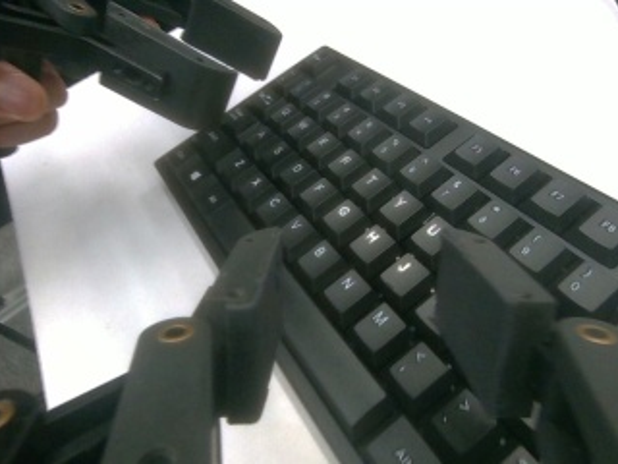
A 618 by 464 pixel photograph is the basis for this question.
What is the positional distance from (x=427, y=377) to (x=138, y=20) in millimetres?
143

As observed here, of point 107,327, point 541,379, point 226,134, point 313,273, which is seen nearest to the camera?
point 541,379

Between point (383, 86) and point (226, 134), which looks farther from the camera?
point (226, 134)

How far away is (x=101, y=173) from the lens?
28.0 cm

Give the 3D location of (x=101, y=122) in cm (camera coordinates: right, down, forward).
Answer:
(-15.6, -8.2, 32.0)

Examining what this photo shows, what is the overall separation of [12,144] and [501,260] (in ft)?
0.727

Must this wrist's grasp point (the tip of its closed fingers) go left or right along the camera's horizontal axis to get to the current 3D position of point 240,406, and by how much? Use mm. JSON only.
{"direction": "left", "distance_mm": 25}

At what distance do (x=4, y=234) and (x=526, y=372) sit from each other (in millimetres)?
1649

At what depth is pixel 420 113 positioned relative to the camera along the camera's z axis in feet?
0.651

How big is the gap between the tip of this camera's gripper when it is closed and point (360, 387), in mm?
47

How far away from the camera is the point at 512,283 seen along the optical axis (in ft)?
0.246

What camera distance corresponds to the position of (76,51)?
0.131 metres

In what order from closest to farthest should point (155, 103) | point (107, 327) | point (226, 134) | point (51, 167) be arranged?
point (155, 103)
point (107, 327)
point (226, 134)
point (51, 167)

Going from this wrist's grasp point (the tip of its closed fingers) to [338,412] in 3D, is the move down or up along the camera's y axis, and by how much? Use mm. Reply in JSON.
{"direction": "down", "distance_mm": 50}

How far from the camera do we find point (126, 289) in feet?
0.698

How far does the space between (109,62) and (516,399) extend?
0.143 m

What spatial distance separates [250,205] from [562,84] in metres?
0.171

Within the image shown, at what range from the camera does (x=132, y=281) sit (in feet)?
0.706

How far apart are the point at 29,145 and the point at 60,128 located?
2.6cm

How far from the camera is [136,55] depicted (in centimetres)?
13.2

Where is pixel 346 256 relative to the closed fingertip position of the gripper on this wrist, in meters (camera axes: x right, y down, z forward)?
(0.002, 0.003, 0.054)

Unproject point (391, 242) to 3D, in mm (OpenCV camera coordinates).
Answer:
(31, 4, 158)

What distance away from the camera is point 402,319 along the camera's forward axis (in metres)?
0.146

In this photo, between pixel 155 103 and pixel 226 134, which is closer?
pixel 155 103

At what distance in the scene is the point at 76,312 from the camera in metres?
0.214

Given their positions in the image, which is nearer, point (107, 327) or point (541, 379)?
point (541, 379)

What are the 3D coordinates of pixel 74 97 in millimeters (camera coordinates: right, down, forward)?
(-196, -113, 356)
